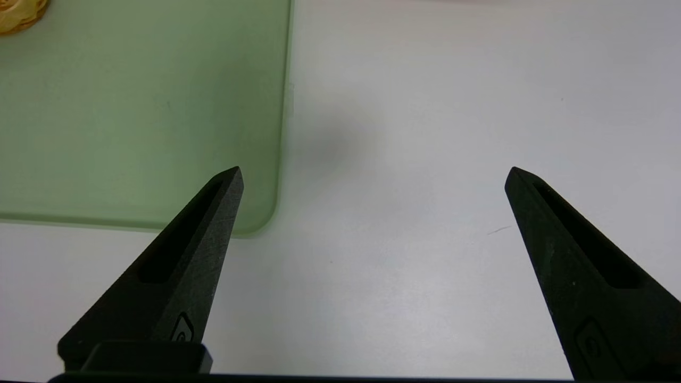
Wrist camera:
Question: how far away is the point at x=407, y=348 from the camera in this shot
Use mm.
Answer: Approximately 307 mm.

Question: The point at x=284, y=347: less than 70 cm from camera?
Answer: Yes.

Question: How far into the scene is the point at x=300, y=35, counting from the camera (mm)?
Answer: Roughly 315 mm.

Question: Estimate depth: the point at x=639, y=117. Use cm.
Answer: Estimated at 31.6 cm.

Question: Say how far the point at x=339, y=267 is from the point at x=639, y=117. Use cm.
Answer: About 30.9 cm, straight-line.

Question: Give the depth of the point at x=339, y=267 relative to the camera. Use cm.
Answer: I'd estimate 30.9 cm.

